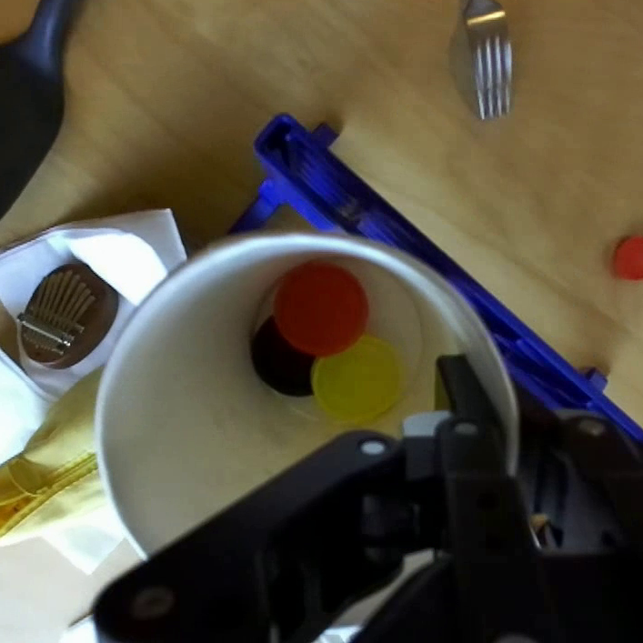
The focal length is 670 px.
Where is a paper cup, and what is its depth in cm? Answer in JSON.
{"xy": [164, 425], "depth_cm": 17.8}
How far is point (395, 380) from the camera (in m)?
0.223
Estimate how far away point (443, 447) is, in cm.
12.2
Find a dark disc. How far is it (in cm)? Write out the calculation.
Position in the image: (276, 361)
Endpoints: (254, 336), (312, 392)
Span in the image = √((312 − 254)² + (392 − 336)²) = 81 px
Actual span ≈ 2.8 cm
Depth = focal length × actual span / span in the image = 670 × 2.8 / 81 = 23.2 cm
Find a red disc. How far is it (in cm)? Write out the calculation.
Position in the image: (636, 256)
Endpoints: (636, 235), (636, 281)
Span in the image = 281 − 235 = 46 px
Actual span ≈ 3.3 cm
Depth = focal length × actual span / span in the image = 670 × 3.3 / 46 = 48.1 cm
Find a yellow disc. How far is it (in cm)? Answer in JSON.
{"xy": [357, 379], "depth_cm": 22.2}
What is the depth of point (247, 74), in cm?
44.8
